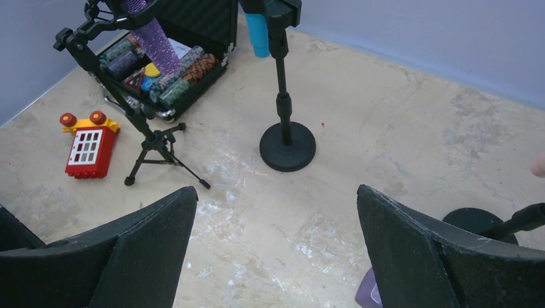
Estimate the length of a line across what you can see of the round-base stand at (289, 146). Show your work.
Real size ≈ 10.8 cm
Endpoints: (259, 146), (315, 146)
Apparent size = 315 − 259 = 56 px
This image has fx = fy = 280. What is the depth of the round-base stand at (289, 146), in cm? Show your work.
Depth = focal length × real size / apparent size = 280 × 10.8 / 56 = 54.0 cm
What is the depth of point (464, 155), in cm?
51.4
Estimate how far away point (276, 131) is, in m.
0.554
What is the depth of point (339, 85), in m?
0.624
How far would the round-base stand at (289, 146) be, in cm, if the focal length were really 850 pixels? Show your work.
Depth = focal length × real size / apparent size = 850 × 10.8 / 56 = 163.9 cm
